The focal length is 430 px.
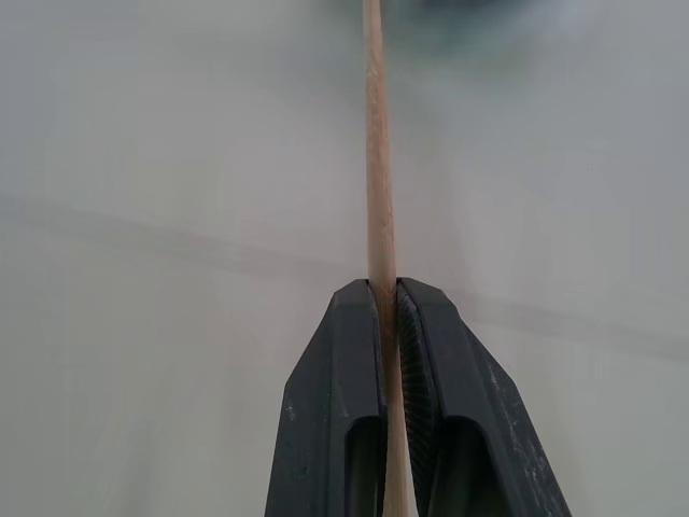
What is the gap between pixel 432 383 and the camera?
6.4cm

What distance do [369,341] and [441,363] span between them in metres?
0.012

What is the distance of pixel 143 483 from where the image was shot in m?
0.131

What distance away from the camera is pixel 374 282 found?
0.324ft

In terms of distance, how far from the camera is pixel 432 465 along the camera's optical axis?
6.4cm

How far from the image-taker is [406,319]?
0.081 meters

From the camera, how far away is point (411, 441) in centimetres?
7.2

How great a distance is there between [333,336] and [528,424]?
3.2 centimetres

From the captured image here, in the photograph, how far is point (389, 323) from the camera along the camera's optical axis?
90mm

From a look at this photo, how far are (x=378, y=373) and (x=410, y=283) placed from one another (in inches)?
1.17

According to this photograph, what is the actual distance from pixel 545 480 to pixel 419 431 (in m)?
0.019

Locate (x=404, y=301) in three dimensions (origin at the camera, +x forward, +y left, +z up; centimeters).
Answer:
(8.4, -1.2, -0.8)

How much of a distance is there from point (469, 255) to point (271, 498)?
6.23 inches

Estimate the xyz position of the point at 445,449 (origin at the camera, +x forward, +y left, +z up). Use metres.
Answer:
(0.062, -0.015, -0.027)

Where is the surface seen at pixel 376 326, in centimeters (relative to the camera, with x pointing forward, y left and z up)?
(7.3, -0.5, -1.1)

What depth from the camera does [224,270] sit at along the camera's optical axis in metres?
0.175

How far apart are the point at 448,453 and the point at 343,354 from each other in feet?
0.069

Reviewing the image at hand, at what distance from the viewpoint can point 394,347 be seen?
8.8 centimetres
